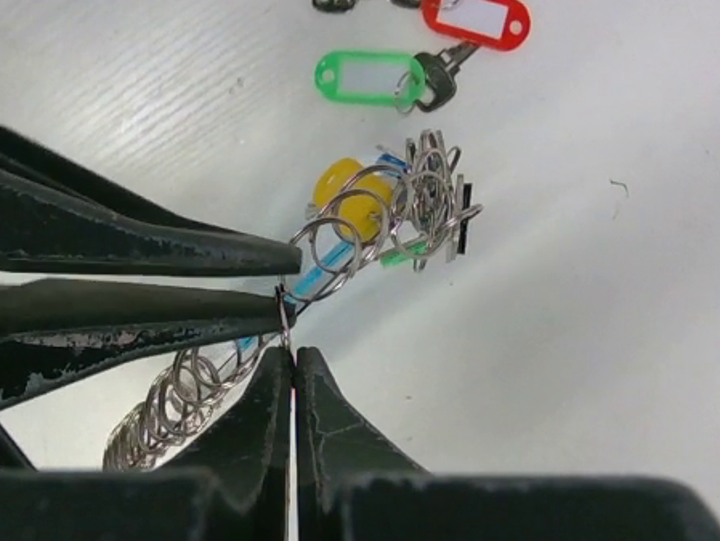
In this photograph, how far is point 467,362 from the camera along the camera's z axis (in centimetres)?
30.1

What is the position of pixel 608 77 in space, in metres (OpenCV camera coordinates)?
(0.110, -0.085, 0.290)

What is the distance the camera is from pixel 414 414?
30.3 centimetres

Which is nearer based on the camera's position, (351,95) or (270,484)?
(270,484)

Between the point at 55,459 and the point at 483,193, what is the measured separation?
242 millimetres

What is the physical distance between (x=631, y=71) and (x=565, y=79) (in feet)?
0.096

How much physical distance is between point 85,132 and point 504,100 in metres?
0.189

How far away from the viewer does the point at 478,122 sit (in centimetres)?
28.8

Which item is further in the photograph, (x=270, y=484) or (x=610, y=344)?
(x=610, y=344)

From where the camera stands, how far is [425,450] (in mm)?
305

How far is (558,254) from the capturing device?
0.298 m

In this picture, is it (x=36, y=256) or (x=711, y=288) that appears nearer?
(x=36, y=256)

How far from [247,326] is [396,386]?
0.184 meters

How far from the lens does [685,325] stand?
307mm

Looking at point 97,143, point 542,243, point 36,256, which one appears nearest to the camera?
point 36,256

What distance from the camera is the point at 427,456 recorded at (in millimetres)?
306

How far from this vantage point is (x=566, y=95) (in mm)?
290

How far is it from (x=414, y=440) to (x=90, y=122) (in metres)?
0.212

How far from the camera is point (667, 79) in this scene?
292 millimetres

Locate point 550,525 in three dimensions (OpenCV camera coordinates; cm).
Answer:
(1.0, 1.3, 3.3)

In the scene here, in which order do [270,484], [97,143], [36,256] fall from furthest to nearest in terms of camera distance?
[97,143]
[36,256]
[270,484]

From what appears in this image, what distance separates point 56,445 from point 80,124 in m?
0.154

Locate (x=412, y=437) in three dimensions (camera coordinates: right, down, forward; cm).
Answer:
(2.5, 8.1, 30.4)
